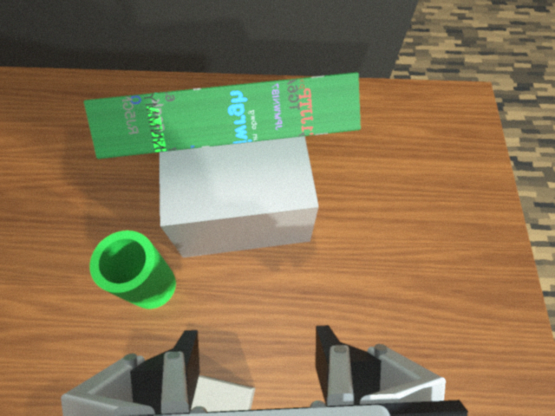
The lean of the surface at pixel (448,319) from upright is 90 degrees.
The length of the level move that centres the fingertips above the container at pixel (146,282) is 7.9 cm.
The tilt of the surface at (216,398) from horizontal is 0 degrees.
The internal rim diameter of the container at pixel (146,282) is 2.3 cm.
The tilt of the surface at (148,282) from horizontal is 90 degrees.
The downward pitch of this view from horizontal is 66 degrees.
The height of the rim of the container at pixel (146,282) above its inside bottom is 4.8 cm.
